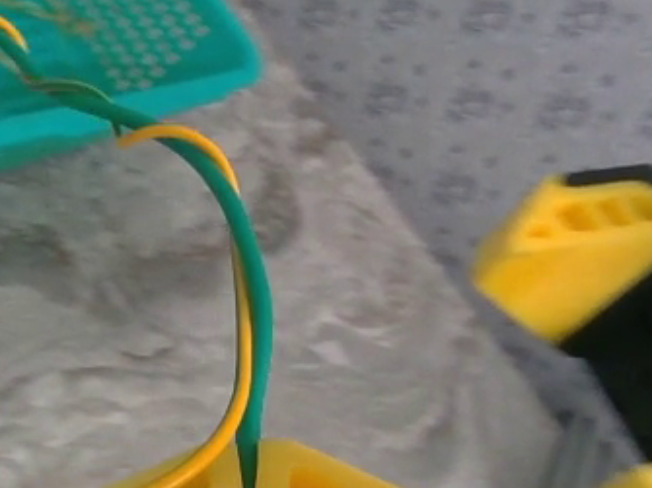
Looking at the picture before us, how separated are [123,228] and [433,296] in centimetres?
33.2

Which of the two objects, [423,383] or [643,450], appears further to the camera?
[423,383]

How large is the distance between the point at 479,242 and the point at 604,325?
55.5 centimetres

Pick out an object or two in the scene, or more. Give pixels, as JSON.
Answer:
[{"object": "green cable", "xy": [255, 317]}]

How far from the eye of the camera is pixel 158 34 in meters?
0.496

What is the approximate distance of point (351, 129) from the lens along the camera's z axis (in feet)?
2.698

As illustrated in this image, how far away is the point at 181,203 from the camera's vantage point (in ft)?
1.715

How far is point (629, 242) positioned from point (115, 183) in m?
0.348

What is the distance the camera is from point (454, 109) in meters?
0.770

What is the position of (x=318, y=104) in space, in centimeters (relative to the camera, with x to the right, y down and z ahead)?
(-0.9, -13.9, 75.5)

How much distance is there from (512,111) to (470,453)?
0.325 metres

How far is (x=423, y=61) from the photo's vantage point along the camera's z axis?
768mm

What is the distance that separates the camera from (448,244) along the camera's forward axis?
816 millimetres

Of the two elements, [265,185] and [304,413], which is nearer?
[304,413]

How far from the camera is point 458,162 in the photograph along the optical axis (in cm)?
78.5

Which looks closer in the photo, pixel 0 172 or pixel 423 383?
pixel 0 172

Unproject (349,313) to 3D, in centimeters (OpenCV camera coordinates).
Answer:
(1.7, 5.3, 59.7)

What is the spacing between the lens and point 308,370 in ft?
1.735
